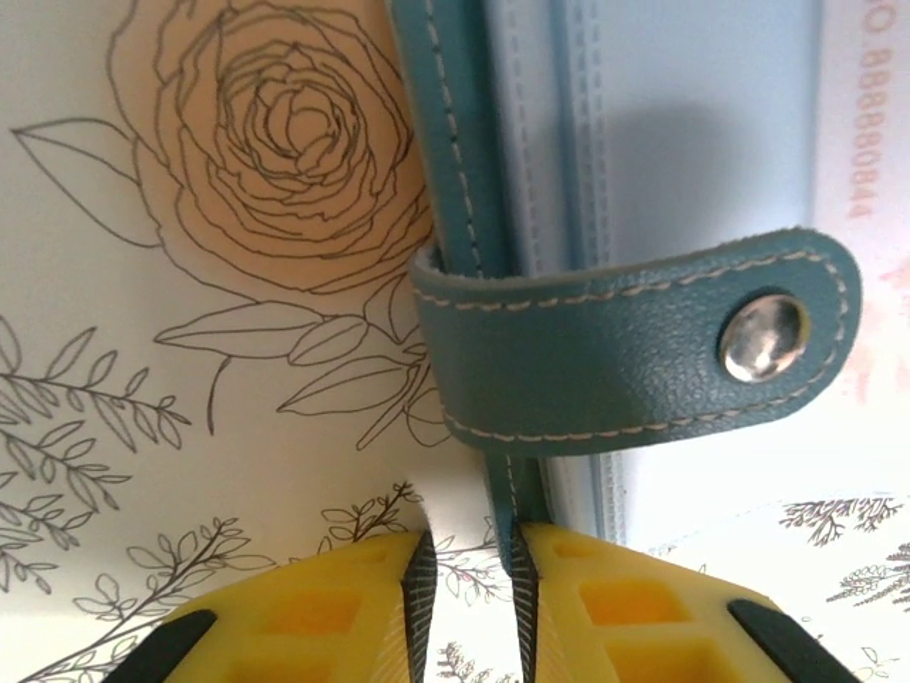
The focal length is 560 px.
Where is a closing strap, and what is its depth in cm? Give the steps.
Pixel: (589, 362)
Edge pixels: (429, 355), (854, 333)
Size in the image = √((854 - 429)² + (355 - 333)²) = 426 px
Actual size ≈ 4.6 cm
Distance = focal length × actual size / size in the image = 560 × 4.6 / 426 = 6.0 cm
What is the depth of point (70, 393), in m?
0.07
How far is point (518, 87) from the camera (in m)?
0.06
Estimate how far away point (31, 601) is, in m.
0.08
